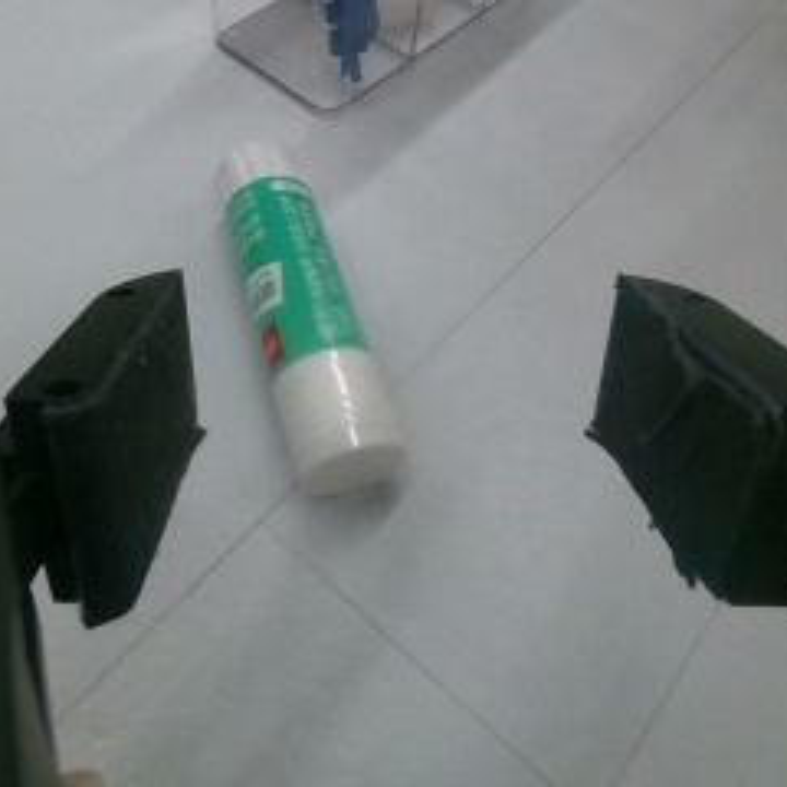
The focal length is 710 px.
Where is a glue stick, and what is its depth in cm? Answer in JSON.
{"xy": [332, 404], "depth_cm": 15.6}
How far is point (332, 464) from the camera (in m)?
0.153
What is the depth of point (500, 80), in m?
0.249
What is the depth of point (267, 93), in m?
0.239
